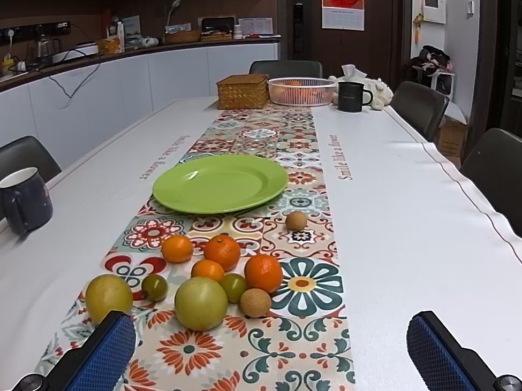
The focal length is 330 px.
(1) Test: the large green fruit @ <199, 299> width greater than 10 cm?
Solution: no
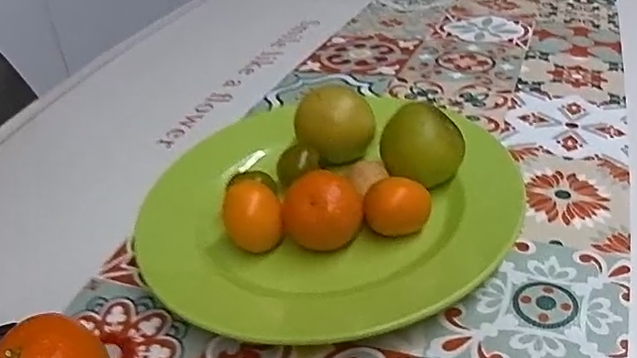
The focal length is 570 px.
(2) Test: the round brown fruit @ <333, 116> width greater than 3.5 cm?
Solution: yes
